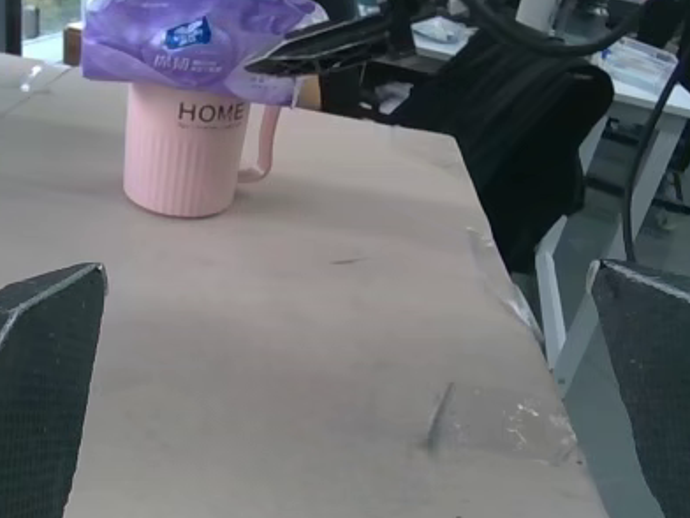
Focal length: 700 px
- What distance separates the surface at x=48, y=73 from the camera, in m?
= 0.623
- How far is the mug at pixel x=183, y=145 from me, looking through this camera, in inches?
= 15.8
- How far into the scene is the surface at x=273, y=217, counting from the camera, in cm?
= 45.8
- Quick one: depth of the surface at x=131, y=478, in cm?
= 24.7
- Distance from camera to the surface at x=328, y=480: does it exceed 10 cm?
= yep
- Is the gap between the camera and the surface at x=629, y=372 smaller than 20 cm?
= yep
